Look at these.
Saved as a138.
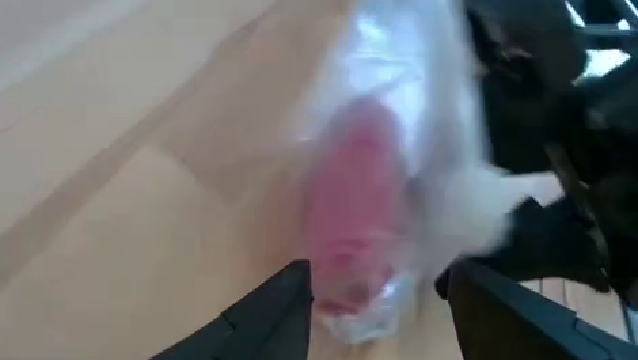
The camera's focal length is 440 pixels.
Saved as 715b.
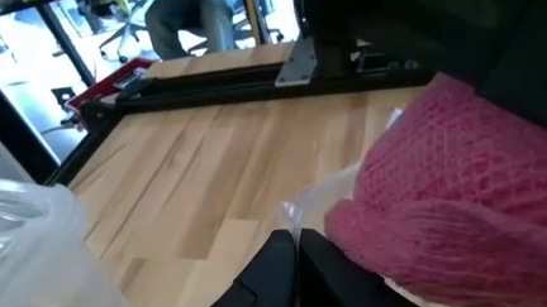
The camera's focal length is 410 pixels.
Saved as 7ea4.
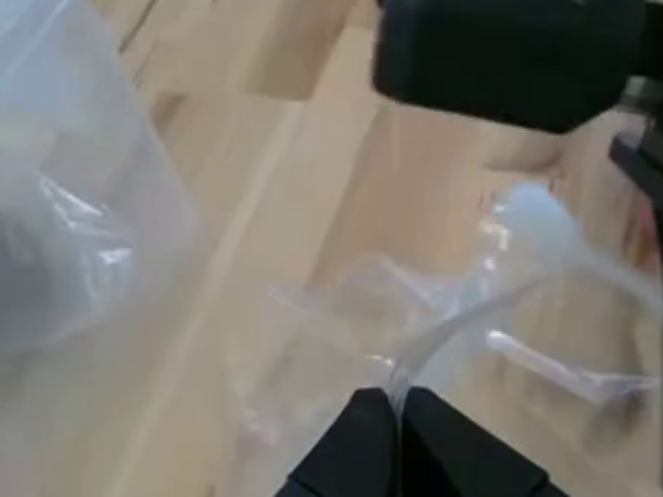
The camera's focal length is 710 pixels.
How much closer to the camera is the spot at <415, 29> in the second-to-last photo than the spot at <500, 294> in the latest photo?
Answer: 198 mm.
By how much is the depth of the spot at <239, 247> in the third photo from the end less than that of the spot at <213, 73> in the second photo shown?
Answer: 500 mm.
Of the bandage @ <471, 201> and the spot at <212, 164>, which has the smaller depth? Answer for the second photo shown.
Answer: The bandage @ <471, 201>.
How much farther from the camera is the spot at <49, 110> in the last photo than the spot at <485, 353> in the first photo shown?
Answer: 146 mm.
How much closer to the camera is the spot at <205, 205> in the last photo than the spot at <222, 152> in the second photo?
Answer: 190 mm.
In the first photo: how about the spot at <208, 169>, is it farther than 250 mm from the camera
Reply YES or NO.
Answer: NO.
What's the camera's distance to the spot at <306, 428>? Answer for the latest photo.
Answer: Approximately 265 mm.
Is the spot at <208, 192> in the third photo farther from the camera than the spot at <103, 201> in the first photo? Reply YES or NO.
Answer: YES.
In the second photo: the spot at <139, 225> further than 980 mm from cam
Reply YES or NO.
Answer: NO.
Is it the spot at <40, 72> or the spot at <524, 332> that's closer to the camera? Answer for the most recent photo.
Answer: The spot at <40, 72>.
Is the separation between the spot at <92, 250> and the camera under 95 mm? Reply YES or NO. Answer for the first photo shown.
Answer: NO.
